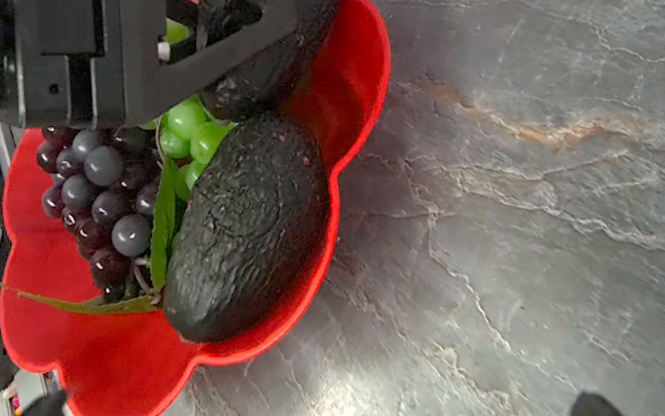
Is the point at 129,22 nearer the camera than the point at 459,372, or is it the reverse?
It's the point at 129,22.
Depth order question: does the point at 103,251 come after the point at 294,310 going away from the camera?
Yes.
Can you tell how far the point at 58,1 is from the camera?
That's 15.6 cm.
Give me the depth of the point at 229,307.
Roughly 23.1 cm from the viewpoint.
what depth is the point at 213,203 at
It's roughly 22.8 cm from the lens.
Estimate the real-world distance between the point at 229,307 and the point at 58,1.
I get 12.2 cm.
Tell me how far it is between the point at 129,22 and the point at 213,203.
Roughly 8.0 cm.
